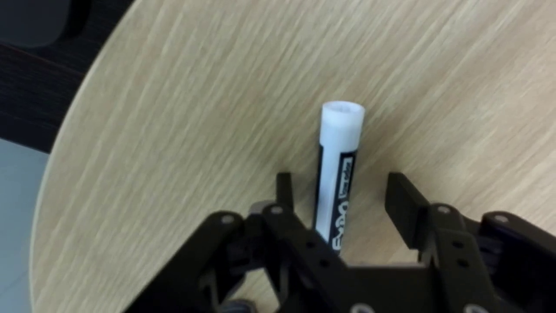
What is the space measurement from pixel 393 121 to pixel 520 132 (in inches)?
2.48

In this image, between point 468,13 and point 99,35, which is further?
point 99,35

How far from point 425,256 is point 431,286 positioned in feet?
0.09

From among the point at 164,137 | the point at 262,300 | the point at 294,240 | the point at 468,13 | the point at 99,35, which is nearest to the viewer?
the point at 294,240

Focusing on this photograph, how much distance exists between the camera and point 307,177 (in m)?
0.17

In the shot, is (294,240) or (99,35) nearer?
(294,240)

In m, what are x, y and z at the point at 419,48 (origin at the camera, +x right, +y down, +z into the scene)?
(0.060, -0.047, 0.138)

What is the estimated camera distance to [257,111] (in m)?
0.15

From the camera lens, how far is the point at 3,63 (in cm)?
84.2

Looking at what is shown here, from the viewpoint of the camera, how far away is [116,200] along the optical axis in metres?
0.17

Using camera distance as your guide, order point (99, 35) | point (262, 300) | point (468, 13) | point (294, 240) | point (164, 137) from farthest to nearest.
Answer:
point (99, 35) → point (262, 300) → point (164, 137) → point (468, 13) → point (294, 240)

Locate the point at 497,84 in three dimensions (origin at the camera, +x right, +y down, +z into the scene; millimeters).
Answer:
(99, -33, 145)

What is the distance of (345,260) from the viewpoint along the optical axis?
191 millimetres

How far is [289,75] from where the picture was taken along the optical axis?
0.468 feet

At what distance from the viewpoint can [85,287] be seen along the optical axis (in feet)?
0.65

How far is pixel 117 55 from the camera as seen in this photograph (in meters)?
0.14

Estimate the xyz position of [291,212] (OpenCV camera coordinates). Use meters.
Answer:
(0.004, 0.021, 0.123)

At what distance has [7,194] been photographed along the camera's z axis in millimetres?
702

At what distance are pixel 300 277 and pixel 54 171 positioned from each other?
14.6 cm

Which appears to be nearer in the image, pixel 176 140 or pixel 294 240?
pixel 294 240

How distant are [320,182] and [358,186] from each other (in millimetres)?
27

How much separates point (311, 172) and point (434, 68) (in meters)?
0.07

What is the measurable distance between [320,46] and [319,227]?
87mm
